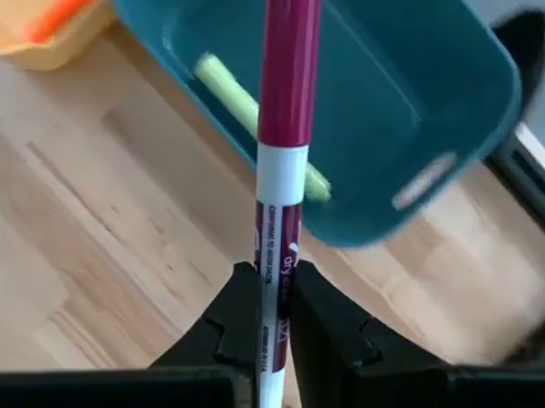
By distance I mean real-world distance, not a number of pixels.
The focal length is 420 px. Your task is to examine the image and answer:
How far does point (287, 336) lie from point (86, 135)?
0.231 metres

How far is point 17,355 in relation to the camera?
0.269 m

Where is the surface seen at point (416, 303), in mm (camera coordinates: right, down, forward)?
(106, 73, 318)

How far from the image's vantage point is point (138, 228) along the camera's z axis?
283 millimetres

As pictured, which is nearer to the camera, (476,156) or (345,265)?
(476,156)

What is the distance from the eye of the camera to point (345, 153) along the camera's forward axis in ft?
0.979

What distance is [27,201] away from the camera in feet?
0.885

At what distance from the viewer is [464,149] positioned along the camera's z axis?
0.824 feet

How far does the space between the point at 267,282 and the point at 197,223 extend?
0.648 ft

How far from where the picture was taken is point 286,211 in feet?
0.314

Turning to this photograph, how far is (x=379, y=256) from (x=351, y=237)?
87 millimetres

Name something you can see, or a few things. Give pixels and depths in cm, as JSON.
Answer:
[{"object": "yellow-green marker", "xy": [242, 99], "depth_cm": 27.7}, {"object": "magenta-and-white marker", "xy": [277, 170], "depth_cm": 9.2}]

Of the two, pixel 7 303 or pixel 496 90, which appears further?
pixel 7 303

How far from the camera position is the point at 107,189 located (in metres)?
0.279

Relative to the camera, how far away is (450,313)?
322mm

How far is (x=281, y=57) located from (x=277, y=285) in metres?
0.051

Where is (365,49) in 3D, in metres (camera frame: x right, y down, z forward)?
(0.064, -0.108, 0.300)

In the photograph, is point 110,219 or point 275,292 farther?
point 110,219
